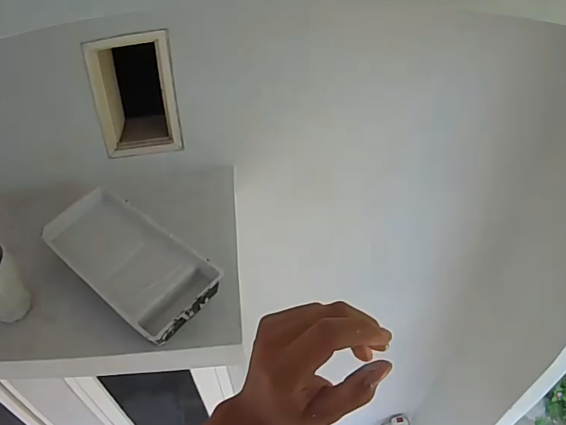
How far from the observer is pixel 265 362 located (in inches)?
10.89

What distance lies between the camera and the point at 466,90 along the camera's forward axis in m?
0.73

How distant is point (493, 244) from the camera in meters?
1.09

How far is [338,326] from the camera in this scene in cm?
26.7

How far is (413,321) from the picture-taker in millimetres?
1450

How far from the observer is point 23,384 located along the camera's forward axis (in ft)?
4.98

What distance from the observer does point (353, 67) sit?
0.74m

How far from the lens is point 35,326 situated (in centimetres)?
66.9
